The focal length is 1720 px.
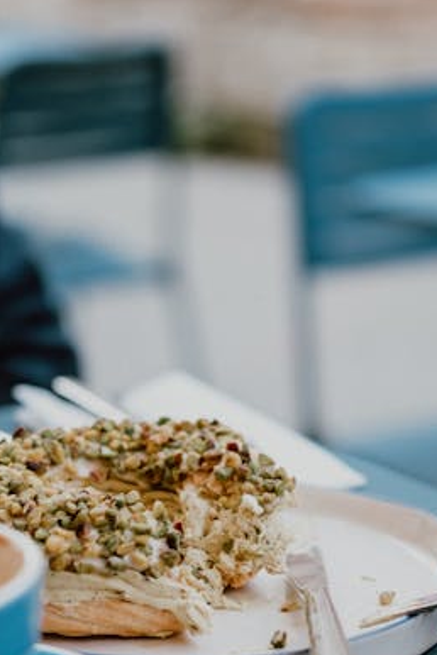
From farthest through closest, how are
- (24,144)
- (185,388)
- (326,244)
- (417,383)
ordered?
(417,383) > (24,144) > (326,244) > (185,388)

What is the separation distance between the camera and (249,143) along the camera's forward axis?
7565 millimetres

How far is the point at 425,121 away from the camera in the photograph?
2.89 m

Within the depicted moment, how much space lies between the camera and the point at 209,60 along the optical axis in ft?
25.3

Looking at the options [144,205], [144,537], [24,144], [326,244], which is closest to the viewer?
[144,537]

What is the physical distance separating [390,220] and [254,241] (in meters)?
3.41

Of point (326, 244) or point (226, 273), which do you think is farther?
point (226, 273)

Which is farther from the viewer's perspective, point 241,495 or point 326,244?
point 326,244

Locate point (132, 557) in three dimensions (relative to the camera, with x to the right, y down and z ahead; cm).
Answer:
(-4, 10, 77)

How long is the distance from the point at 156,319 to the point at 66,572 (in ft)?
14.0

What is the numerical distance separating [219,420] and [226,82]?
6758mm

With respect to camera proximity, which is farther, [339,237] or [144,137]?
[144,137]

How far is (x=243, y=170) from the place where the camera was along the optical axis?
7.48m

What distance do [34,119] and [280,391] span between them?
1.01 meters

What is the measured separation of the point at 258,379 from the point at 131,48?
0.88 meters

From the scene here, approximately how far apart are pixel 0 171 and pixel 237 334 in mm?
1298

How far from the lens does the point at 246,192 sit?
7.02 meters

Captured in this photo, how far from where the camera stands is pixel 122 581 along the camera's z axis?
765 mm

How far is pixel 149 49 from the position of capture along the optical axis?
12.7 ft

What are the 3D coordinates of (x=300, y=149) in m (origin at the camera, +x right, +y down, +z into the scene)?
(0.13, -0.28, 2.70)

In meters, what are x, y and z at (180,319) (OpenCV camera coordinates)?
(-0.09, -0.02, 4.16)

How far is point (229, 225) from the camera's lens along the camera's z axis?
6277 mm

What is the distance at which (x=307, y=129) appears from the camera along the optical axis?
271 centimetres
